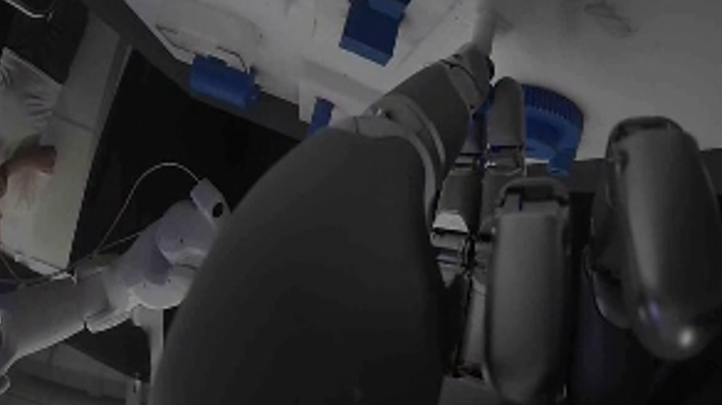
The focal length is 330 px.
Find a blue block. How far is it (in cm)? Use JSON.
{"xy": [369, 33], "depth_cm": 12.0}
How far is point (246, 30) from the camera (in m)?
0.193
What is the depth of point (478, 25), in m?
0.124
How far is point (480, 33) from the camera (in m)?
0.124
